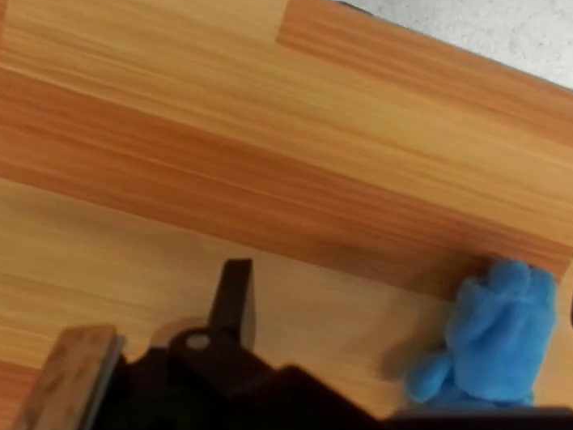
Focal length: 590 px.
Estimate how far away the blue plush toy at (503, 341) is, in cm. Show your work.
Physical span ≈ 3.0 cm
Edge pixels: (447, 326), (545, 353)
Apparent span = √((545 − 447)² + (353 − 326)²) = 102 px
Depth = focal length × physical span / apparent span = 590 × 3.0 / 102 = 17.4 cm
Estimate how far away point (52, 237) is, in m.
0.183
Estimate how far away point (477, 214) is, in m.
0.195
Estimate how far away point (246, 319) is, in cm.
13.6
